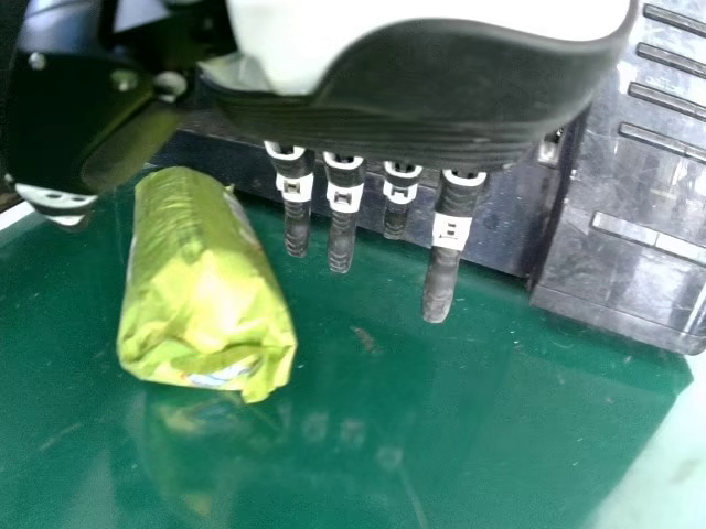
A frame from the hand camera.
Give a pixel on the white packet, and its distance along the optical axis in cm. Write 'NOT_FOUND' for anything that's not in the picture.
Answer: NOT_FOUND
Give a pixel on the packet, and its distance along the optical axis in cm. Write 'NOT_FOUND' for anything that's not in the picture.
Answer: column 204, row 287, 13.1 cm
